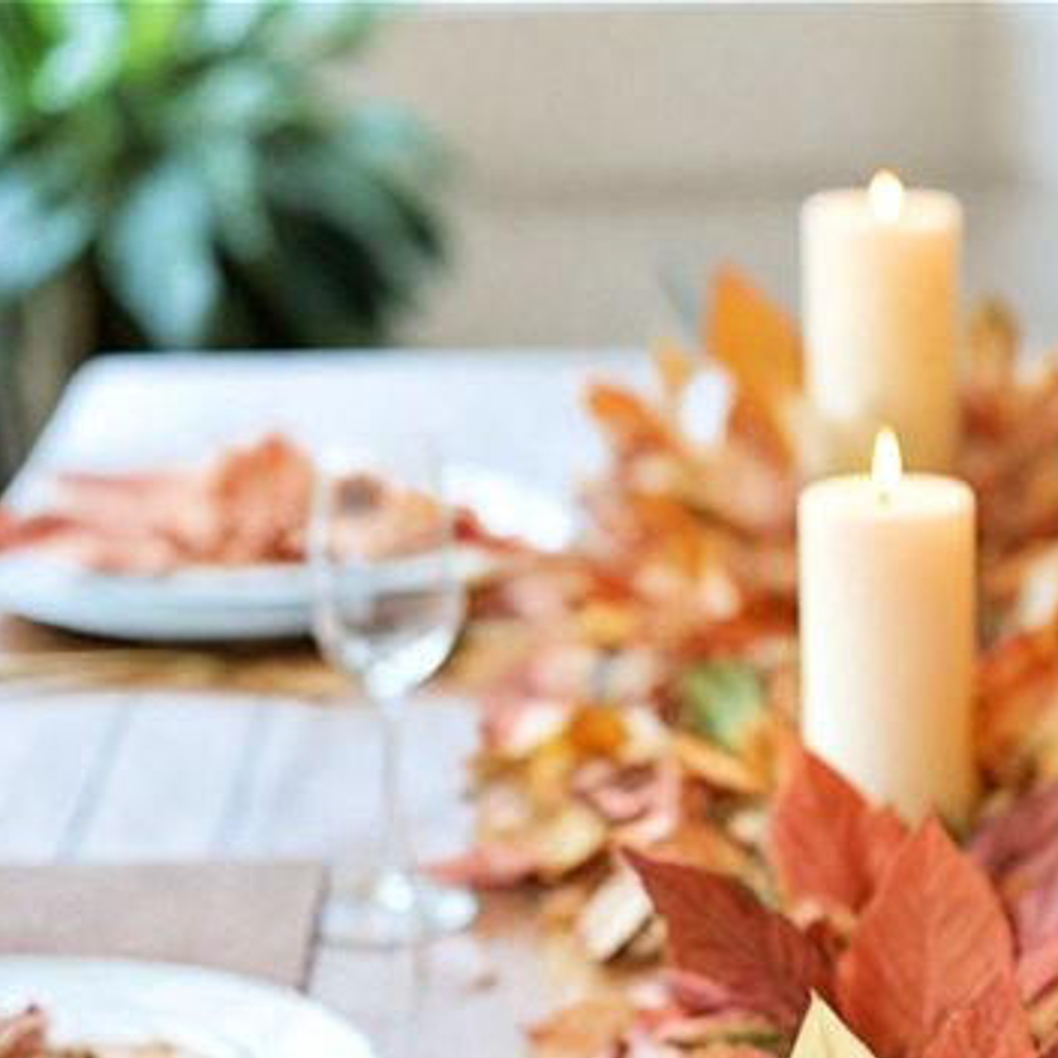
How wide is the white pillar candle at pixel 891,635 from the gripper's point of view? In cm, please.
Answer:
about 6.5 cm
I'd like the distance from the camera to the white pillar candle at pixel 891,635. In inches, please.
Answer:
about 79.6 in
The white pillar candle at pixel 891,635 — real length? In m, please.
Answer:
about 0.144 m
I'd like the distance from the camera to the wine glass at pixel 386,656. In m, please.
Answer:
about 2.170 m
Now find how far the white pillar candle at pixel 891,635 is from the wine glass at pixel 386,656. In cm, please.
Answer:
about 25.2 cm
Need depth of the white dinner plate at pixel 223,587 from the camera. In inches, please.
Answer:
about 99.8 in
